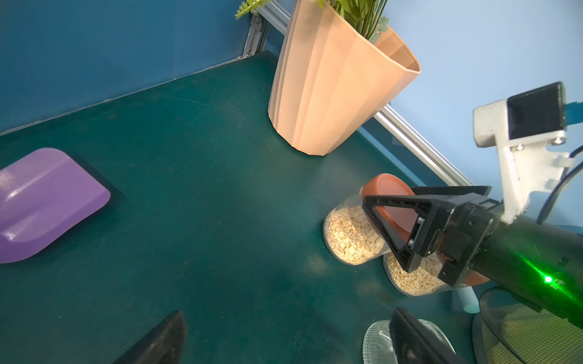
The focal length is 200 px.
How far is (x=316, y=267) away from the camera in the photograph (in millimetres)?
269

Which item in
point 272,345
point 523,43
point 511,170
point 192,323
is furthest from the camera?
point 523,43

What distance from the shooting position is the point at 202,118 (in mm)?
299

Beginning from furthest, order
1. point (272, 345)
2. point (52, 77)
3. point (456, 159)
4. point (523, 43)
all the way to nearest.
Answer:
point (456, 159), point (523, 43), point (52, 77), point (272, 345)

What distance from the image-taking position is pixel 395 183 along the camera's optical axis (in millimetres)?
236

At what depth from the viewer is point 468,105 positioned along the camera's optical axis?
395 millimetres

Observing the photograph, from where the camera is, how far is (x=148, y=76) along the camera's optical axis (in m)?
0.306

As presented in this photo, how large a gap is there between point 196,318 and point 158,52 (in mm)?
346

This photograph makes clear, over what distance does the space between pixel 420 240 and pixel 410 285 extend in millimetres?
165

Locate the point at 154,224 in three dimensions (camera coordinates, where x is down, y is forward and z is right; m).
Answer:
(0.027, 0.207, -0.136)

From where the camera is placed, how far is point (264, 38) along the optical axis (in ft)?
1.511

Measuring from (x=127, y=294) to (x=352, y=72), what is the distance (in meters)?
0.304

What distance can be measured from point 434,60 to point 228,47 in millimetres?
393

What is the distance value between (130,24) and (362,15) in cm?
28.6

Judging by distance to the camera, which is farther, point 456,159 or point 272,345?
point 456,159

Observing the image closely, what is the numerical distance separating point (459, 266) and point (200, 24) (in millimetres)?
452

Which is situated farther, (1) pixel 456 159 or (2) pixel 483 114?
(1) pixel 456 159

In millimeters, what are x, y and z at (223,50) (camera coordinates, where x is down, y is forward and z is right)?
(-269, 400, -127)

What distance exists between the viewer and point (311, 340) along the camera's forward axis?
0.733ft

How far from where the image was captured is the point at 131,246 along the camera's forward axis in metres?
0.191

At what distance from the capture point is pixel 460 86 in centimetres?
38.4

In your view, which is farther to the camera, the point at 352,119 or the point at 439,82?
the point at 439,82

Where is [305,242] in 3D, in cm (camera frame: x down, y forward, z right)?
(5.9, 27.9, 2.3)
